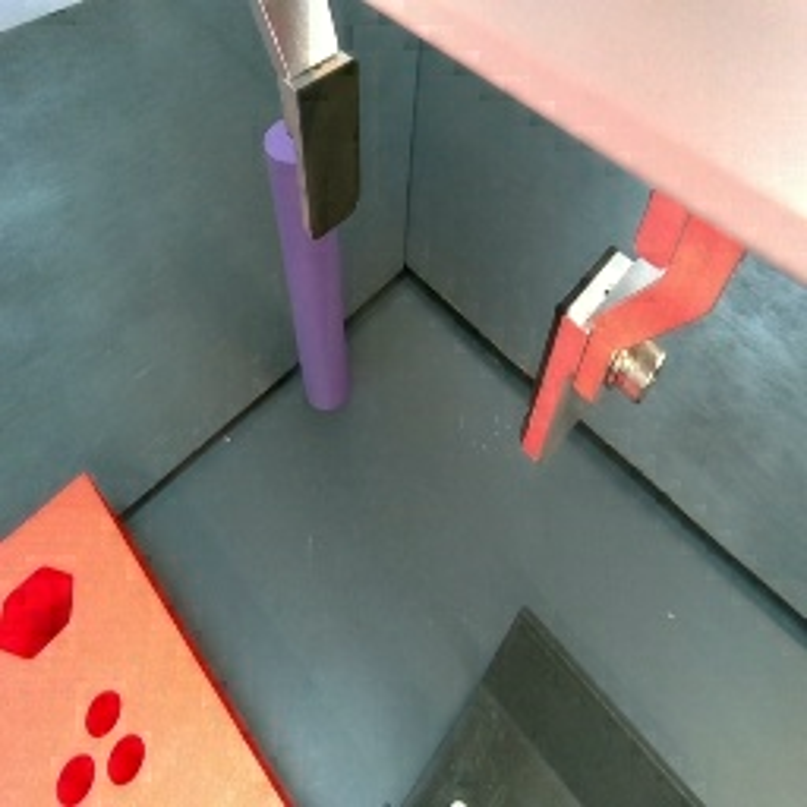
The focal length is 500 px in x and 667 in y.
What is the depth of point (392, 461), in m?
0.337
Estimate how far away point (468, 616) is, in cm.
28.9
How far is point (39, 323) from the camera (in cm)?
28.5
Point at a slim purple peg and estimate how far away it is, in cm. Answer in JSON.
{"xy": [316, 278], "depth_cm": 28.5}
